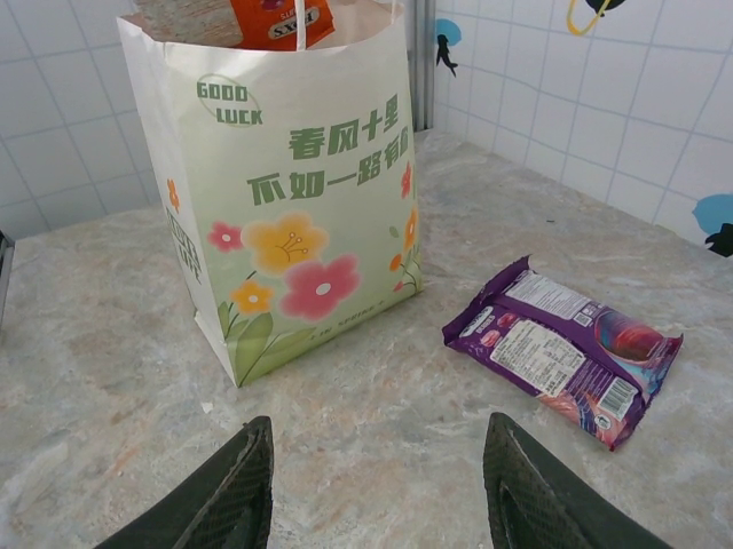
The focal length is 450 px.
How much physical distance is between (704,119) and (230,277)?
51.8 cm

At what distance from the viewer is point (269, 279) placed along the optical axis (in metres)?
0.319

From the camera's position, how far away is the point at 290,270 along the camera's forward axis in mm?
320

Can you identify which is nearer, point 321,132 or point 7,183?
point 321,132

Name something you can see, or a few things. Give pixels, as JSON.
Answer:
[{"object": "orange packet", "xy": [281, 17]}]

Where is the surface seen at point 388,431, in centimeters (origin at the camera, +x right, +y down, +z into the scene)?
(1.3, 11.8, 33.6)

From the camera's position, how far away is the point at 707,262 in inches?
18.77

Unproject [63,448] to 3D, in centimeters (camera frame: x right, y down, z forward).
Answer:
(-23.6, 13.4, 34.0)

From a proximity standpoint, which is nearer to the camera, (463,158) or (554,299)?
(554,299)

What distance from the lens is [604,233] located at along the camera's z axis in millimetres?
534

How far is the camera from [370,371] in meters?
0.385

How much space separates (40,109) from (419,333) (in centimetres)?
59.2

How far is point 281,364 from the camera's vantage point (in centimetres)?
38.7

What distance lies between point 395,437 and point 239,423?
0.122 metres

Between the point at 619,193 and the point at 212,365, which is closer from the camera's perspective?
the point at 212,365

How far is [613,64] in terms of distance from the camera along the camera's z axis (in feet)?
1.786

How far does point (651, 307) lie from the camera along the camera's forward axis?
426 millimetres

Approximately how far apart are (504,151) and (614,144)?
0.660ft
